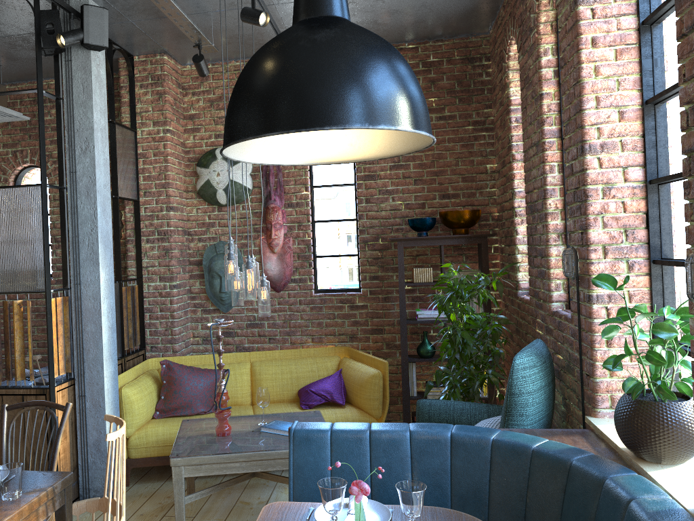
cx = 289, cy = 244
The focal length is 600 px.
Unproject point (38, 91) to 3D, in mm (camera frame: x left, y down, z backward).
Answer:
(1561, -947, -3694)

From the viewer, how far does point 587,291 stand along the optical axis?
8.83ft

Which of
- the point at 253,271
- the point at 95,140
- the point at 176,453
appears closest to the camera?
the point at 176,453

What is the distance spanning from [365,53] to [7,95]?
537 cm

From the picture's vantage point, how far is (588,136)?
2622 millimetres

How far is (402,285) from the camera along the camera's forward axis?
4715 mm

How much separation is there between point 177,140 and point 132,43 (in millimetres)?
868

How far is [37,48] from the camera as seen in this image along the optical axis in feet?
12.1

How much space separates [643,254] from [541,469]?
3.44ft

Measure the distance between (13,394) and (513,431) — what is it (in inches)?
115

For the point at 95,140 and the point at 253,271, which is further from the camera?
the point at 95,140

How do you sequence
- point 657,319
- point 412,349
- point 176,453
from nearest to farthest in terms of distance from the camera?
1. point 657,319
2. point 176,453
3. point 412,349

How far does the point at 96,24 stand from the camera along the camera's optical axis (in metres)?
3.77

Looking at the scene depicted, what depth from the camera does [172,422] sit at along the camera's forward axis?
4.34 meters

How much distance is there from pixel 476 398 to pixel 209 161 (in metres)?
2.95

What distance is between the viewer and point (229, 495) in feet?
13.0

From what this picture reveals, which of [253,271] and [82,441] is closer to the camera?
[253,271]

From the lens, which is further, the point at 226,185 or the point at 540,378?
the point at 226,185

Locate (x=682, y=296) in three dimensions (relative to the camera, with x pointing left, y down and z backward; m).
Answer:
(-1.57, 0.20, -2.39)

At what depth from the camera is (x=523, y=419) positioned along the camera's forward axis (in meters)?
2.68

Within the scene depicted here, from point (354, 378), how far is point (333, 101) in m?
3.64

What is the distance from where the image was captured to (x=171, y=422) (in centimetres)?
436

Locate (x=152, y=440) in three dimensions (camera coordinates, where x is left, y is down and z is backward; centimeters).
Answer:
(97, 138, -422)
